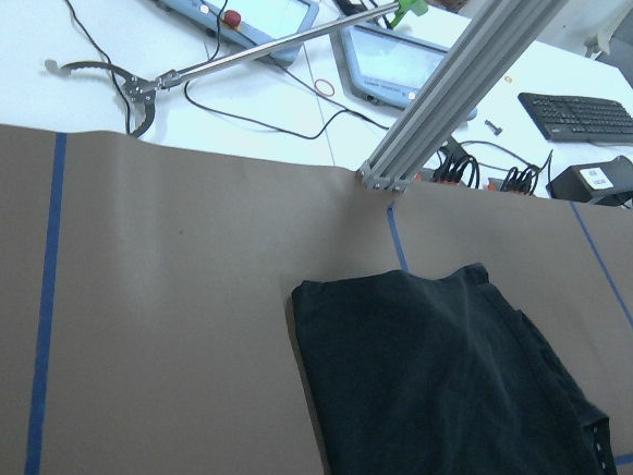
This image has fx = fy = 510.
[request] In this picture, how far from the camera is the spot at pixel 228,429? [centimeters] Answer in JSON.
[reply] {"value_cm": 44.4}
[request] Find the distance between the spot at pixel 282,303 and the camera. [centimeters] Answer in JSON.
[reply] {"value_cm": 53.7}
[request] Tell me the distance between the camera and the spot at pixel 34,185. [centimeters] Answer in JSON.
[reply] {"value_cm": 49.1}
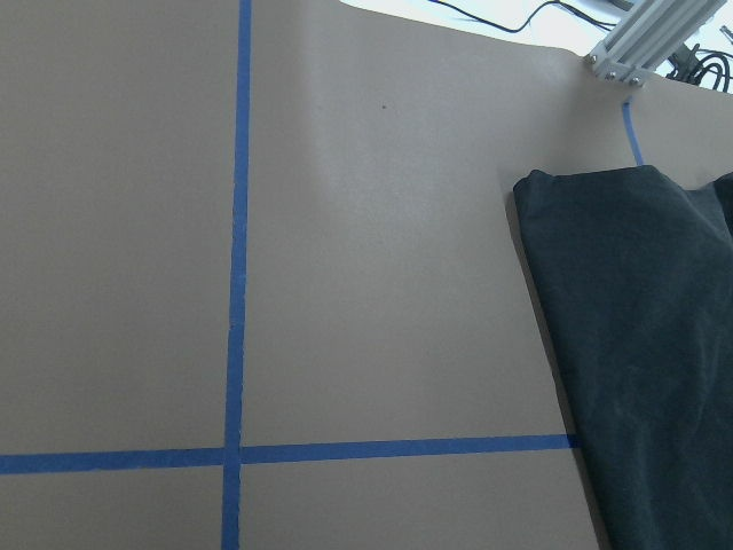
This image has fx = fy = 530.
[request] In this picture, how far from the camera is the spot at pixel 116,201? [centimeters] Answer in JSON.
[reply] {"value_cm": 35.4}
[request] Find the distance between the spot at pixel 71,207 and the camera. [centimeters] Answer in JSON.
[reply] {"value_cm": 34.3}
[request] Tell me the distance between the camera and the spot at pixel 505,444. [centimeters] Answer in JSON.
[reply] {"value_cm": 37.2}
